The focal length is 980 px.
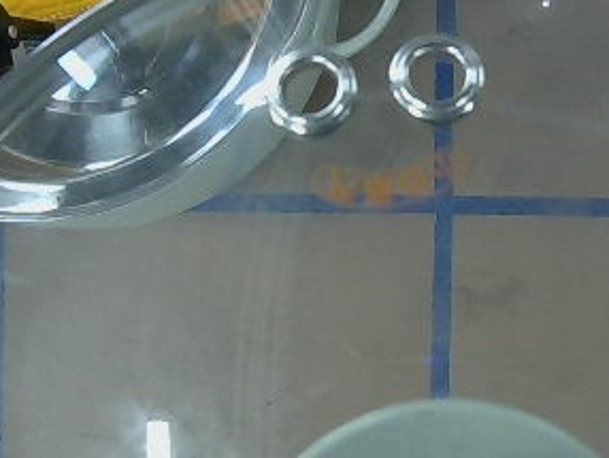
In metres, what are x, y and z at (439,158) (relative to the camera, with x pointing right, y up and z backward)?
(0.070, 0.036, -0.504)

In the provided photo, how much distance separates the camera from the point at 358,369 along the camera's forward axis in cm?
51.4

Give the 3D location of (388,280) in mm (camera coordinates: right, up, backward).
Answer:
(44, -27, -514)

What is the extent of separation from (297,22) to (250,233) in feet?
0.334

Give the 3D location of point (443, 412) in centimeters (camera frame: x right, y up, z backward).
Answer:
(2.3, -3.0, -16.0)

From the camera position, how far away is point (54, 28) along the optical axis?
451 millimetres

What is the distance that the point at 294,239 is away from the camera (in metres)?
0.505

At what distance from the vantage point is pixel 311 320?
51.4cm

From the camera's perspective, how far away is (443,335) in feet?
1.686

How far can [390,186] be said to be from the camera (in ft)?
1.681

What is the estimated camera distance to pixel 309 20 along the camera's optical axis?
382 millimetres

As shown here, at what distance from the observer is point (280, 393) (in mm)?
424

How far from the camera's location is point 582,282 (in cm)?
50.9
